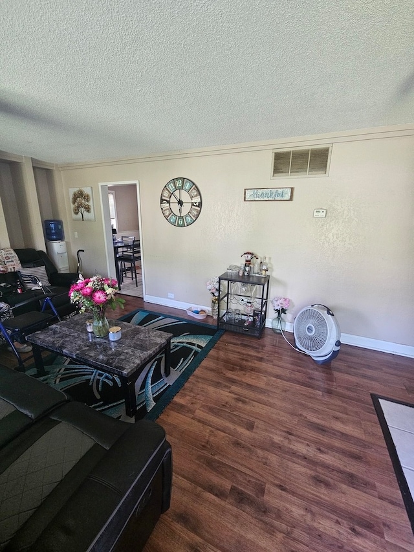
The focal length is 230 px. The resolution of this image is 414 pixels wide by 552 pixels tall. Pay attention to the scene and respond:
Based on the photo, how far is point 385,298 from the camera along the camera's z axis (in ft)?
8.93

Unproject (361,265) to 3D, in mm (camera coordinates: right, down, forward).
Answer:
(1855, -124, 2758)

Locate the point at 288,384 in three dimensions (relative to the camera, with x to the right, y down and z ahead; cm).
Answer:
(80, 106, 226)

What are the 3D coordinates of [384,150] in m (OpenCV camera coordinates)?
(1.89, -1.34, 2.46)

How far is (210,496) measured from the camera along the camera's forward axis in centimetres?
136

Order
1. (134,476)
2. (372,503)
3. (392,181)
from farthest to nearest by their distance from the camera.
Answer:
(392,181)
(372,503)
(134,476)

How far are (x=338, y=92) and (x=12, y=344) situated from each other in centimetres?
369

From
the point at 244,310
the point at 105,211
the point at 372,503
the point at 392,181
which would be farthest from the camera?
the point at 105,211

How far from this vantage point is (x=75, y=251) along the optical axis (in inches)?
194

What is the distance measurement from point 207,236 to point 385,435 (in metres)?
2.91

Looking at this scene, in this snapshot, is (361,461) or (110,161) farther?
(110,161)

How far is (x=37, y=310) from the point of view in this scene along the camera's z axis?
316 centimetres

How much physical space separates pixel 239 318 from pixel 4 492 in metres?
2.80

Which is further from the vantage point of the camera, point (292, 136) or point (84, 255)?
point (84, 255)

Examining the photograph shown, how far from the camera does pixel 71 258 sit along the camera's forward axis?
4.94m

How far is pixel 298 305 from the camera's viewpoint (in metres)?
3.16

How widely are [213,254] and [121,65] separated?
8.09ft

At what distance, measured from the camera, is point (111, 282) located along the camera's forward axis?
7.14 ft

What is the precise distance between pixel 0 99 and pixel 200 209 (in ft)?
7.61

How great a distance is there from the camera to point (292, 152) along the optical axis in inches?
111

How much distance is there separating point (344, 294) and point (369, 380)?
1015 mm

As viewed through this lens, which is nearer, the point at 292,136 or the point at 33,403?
the point at 33,403

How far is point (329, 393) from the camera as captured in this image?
215cm
